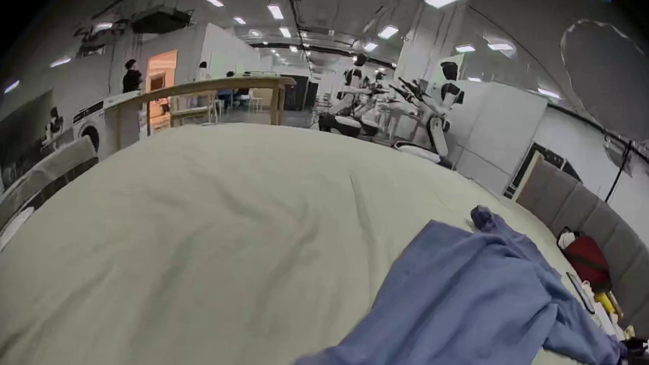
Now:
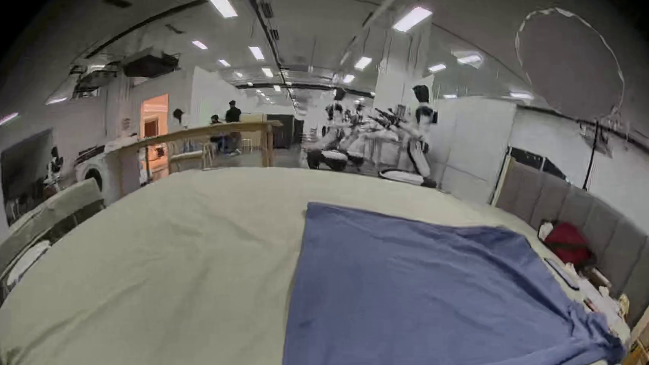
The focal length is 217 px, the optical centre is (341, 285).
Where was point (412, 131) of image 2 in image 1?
[434, 108]
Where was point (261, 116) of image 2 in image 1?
[274, 74]
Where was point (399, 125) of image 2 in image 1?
[422, 99]
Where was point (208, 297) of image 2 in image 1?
[181, 321]
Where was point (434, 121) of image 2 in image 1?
[459, 101]
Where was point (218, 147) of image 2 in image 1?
[225, 104]
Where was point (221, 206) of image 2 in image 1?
[216, 167]
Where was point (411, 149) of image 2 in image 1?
[431, 126]
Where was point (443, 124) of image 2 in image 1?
[466, 106]
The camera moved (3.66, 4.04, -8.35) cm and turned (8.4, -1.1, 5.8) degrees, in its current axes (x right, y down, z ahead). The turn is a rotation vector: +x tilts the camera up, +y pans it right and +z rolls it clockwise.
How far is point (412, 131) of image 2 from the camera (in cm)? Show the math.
Same point in image 1: (434, 108)
Lens distortion: too large to triangulate
Depth ≈ 191.4 cm
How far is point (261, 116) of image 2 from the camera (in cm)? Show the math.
Same point in image 1: (274, 74)
Lens distortion: too large to triangulate
Depth ≈ 548.1 cm
